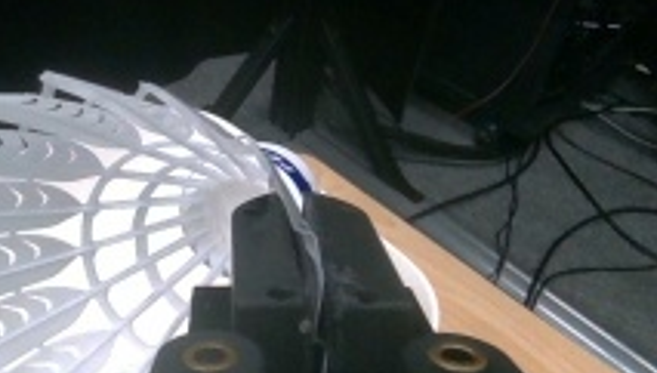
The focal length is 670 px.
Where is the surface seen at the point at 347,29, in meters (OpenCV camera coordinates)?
(0.034, -0.343, 1.508)

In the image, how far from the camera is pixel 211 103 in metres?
1.54

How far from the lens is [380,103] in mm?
1546

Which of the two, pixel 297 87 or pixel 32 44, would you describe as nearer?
pixel 32 44

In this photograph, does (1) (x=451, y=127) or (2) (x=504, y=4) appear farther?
(1) (x=451, y=127)

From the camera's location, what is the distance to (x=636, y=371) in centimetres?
124.2

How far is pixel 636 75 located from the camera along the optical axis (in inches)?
80.72

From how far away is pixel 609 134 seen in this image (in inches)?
71.34

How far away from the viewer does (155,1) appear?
134.4 centimetres

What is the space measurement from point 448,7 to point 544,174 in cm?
46.5

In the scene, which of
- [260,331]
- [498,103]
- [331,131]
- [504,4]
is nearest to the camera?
[260,331]

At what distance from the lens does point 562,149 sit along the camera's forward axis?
1735 mm

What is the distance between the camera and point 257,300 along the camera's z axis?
80 millimetres

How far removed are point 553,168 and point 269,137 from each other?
672mm

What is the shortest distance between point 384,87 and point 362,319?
1474 mm

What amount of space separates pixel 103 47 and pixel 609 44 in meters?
1.20

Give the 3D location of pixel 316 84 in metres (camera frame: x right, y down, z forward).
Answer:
(-0.034, -0.233, 1.568)
